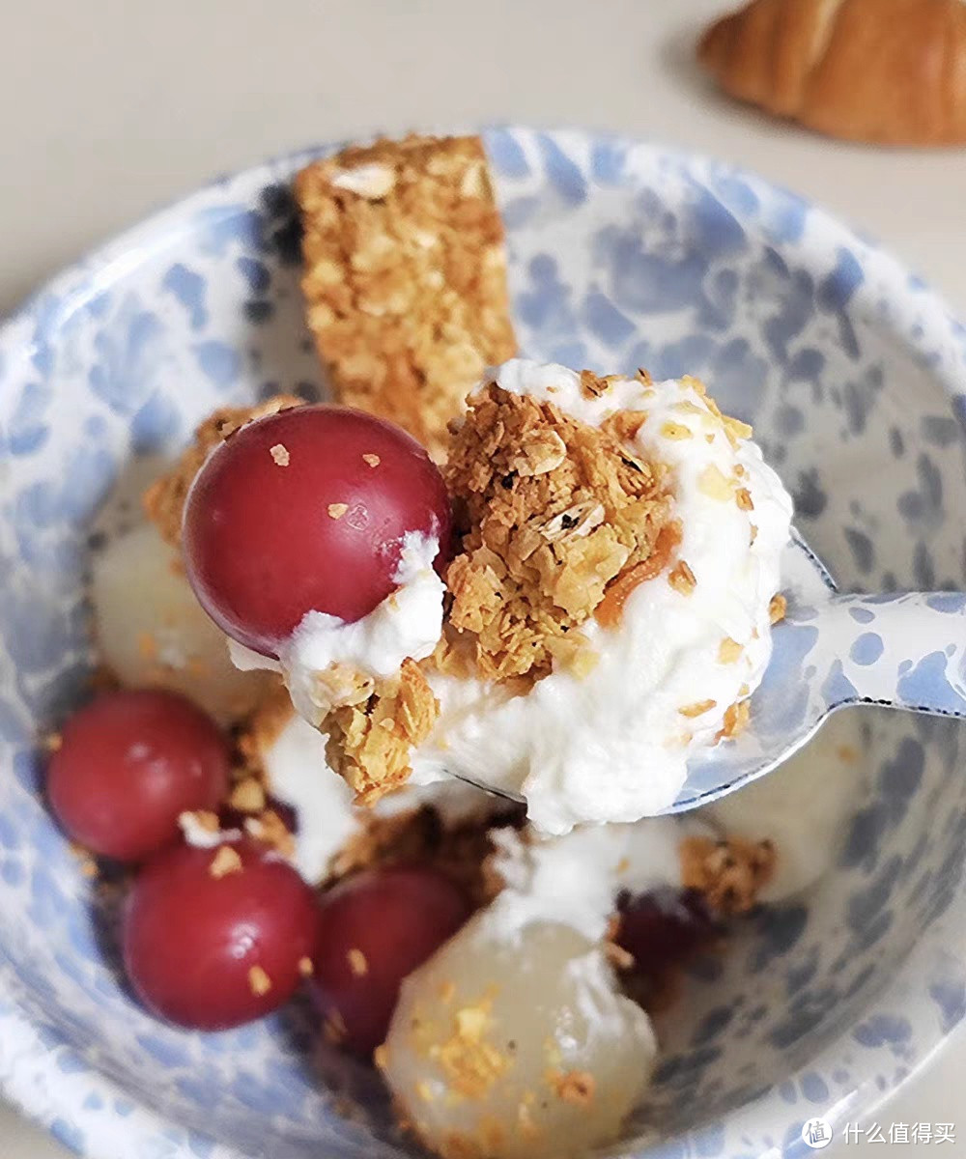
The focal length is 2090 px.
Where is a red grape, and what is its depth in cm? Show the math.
Pixel: (306, 520)
Edge pixels: (195, 589), (420, 447)
Apparent size = sqrt((420 - 195)^2 + (589 - 447)^2) = 266 px
Actual size ≈ 2.3 cm
Depth = focal length * actual size / apparent size = 2090 * 2.3 / 266 = 18.1 cm
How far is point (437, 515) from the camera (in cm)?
18.5
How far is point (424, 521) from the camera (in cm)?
18.3
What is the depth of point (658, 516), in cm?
18.7
